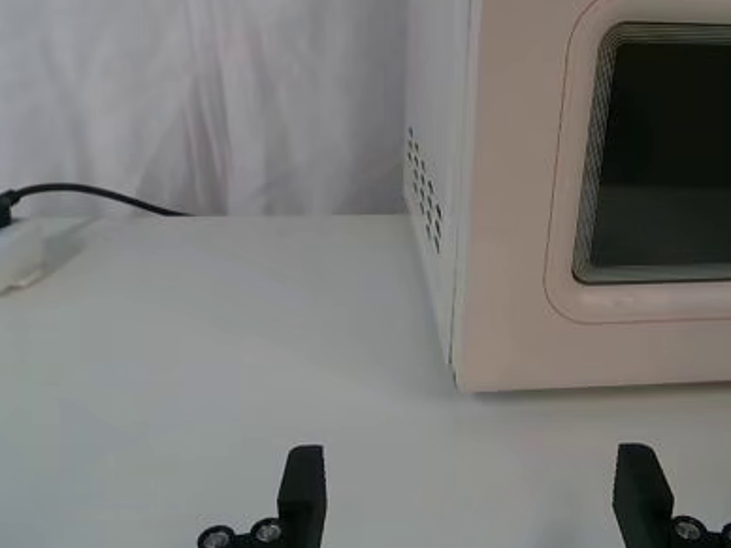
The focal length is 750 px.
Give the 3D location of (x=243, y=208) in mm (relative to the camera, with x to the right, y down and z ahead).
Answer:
(-113, -63, 710)

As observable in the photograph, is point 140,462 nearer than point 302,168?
Yes

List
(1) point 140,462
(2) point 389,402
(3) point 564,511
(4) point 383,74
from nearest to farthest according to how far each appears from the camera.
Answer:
(3) point 564,511 < (1) point 140,462 < (2) point 389,402 < (4) point 383,74

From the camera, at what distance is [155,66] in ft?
2.133

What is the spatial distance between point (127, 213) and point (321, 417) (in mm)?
364

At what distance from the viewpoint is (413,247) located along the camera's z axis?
0.578 m

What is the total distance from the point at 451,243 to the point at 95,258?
305mm

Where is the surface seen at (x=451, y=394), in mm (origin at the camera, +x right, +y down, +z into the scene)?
(46, 64, 405)

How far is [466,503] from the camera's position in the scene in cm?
33.2

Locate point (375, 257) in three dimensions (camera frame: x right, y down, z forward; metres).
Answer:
(0.008, -0.013, 0.564)

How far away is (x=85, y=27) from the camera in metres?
0.634

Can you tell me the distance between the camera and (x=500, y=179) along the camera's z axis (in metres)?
0.334

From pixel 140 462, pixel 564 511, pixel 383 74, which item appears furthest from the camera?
pixel 383 74

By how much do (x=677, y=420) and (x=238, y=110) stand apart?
1.495 ft

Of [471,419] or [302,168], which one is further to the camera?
[302,168]

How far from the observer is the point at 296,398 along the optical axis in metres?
0.403

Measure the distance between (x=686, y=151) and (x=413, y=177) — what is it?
26.8 centimetres

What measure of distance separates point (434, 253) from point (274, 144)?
292 millimetres

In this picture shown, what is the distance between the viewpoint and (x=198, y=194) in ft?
2.308

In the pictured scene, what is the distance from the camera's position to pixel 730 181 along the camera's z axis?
1.136 feet

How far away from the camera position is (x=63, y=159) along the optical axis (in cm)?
68.5

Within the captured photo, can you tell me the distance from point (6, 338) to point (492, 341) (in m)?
0.286

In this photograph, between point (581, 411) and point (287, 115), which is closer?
point (581, 411)
